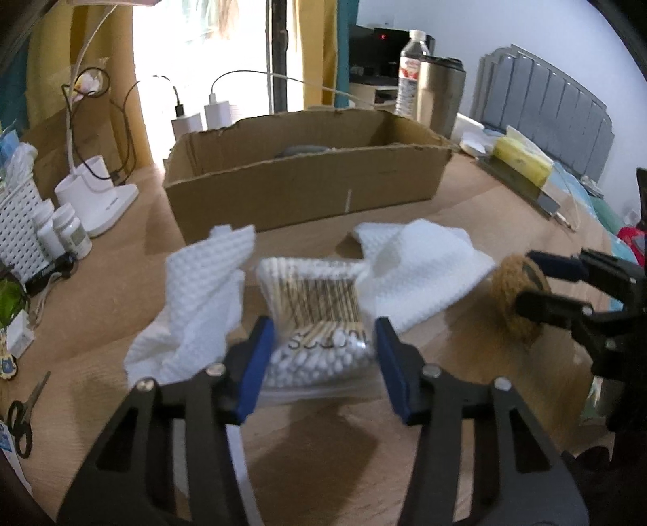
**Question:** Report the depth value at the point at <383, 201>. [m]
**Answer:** 0.228 m.

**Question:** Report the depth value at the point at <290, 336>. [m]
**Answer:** 0.111 m.

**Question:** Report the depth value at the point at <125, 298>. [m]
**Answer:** 0.154 m.

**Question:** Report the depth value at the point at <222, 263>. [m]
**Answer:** 0.105 m.

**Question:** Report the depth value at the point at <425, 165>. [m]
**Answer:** 0.205 m.

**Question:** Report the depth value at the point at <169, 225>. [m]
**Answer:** 0.217 m.

